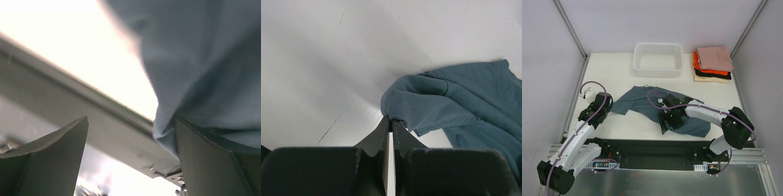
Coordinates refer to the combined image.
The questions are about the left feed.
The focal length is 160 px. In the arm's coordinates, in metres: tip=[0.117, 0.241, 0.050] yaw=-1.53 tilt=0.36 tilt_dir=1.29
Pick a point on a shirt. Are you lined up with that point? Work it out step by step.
Shirt: pixel (204, 61)
Where the gripper would land: (141, 92)
Gap right in the image ≈ 0.050 m
Gap up in the image ≈ 0.053 m
Image right, in the arm's axes = (cos(yaw), sin(yaw)) = (cos(-1.53), sin(-1.53)) = (0.041, -0.999)
Image up, in the arm's axes = (-sin(yaw), cos(yaw)) = (0.999, 0.041)
Move = gap right × image right + gap up × image up = 0.050 × (0.041, -0.999) + 0.053 × (0.999, 0.041) = (0.055, -0.048) m
Goal = tip + move = (0.117, 0.241) + (0.055, -0.048) = (0.172, 0.193) m
Distance to move = √(0.055² + (-0.048)²) = 0.073 m
Lined up (within 0.02 m)? 0.073 ≥ 0.02, so no
